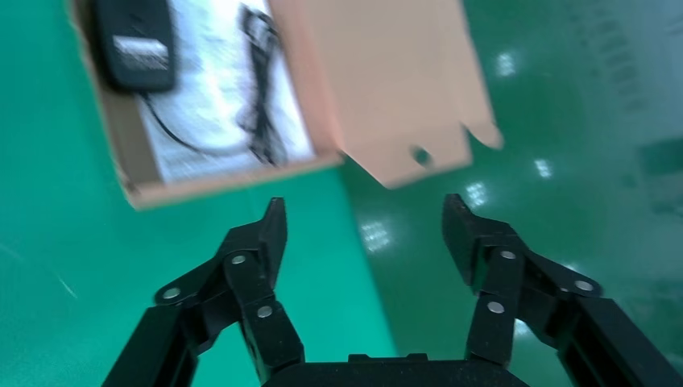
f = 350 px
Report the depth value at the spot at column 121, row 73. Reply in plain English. Estimated at 285 mm.
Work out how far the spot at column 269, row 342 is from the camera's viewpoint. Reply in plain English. Somewhere near 80 mm.
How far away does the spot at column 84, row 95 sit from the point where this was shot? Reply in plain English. It's about 279 mm away.
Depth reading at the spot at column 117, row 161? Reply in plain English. Somewhere near 280 mm.
